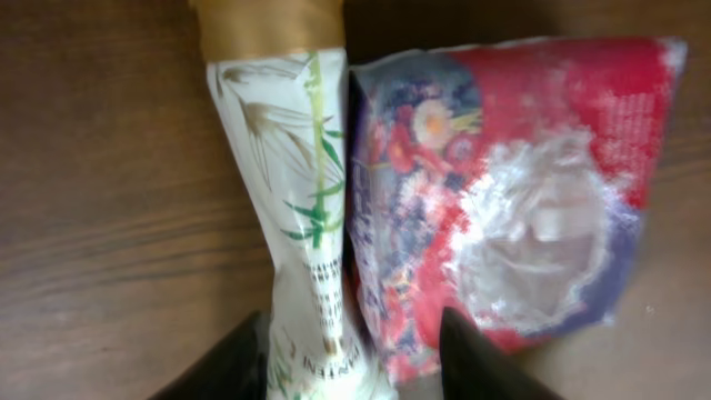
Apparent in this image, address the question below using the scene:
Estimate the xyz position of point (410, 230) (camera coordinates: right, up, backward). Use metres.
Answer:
(0.018, -0.010, -0.123)

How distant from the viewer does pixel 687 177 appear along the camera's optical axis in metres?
0.21

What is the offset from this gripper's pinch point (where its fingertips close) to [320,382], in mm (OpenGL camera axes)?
(-13, -37, -44)

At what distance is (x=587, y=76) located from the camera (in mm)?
118

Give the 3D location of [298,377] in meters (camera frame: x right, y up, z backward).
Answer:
(-0.023, -0.068, -0.139)

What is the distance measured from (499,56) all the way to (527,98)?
0.67 inches

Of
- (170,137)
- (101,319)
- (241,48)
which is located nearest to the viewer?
(241,48)

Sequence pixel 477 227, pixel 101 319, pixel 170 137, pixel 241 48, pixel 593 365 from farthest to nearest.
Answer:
pixel 593 365
pixel 101 319
pixel 170 137
pixel 477 227
pixel 241 48

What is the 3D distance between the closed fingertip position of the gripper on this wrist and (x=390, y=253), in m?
0.04

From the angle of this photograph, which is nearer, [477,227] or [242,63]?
[242,63]

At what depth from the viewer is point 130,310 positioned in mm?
178

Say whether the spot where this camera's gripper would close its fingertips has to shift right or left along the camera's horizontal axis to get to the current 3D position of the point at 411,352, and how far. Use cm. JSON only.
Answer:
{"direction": "right", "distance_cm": 2.3}

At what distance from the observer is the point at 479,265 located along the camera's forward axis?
137 millimetres

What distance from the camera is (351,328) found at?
14.0 cm

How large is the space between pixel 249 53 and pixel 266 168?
0.03 m

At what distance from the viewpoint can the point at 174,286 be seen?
17.8 centimetres

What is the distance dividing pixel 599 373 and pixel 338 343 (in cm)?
24.9

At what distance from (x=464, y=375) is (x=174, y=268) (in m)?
0.15

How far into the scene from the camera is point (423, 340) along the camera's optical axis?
0.471 feet

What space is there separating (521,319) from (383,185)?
9.1 centimetres

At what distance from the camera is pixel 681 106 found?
195mm

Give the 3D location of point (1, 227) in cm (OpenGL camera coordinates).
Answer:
(-15.2, -1.1, -15.3)

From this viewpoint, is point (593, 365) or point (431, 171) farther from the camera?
point (593, 365)

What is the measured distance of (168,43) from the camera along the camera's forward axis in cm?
14.0

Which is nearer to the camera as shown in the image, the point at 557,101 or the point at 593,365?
the point at 557,101

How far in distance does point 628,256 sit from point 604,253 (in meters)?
0.01

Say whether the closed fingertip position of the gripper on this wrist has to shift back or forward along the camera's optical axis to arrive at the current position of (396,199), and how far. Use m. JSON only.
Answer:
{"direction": "forward", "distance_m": 0.021}
